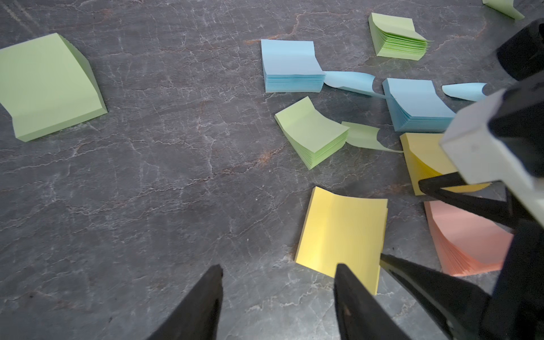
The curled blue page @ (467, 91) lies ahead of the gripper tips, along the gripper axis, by 25.5 cm.
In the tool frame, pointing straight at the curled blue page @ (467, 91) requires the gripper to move up.
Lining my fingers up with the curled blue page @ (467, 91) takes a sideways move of 30.3 cm right.
